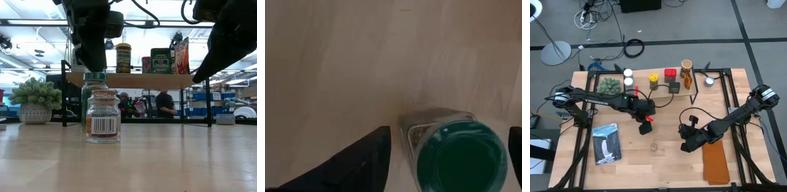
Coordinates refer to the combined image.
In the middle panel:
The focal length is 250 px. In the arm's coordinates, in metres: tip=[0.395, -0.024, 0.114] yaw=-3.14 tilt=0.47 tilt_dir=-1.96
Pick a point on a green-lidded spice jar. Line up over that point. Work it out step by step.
Green-lidded spice jar: pixel (461, 164)
Spot straight below the gripper: (451, 137)
Error right in the picture ≈ 0.004 m
Error up in the picture ≈ -0.011 m
Picture right, in the arm's axes = (cos(yaw), sin(yaw)) = (cos(-3.14), sin(-3.14)) = (-1.000, -0.002)
Picture up, in the arm's axes = (-sin(yaw), cos(yaw)) = (0.002, -1.000)
Move = error right · picture right + error up · picture up = 0.004 · (-1.000, -0.002) + (-0.011) · (0.002, -1.000) = (-0.004, 0.011) m
Target = tip + move = (0.395, -0.024) + (-0.004, 0.011) = (0.391, -0.013) m
Length of the move = √((-0.004)² + 0.011²) = 0.012 m
Lined up already (within 0.02 m)? 0.012 < 0.02, so yes
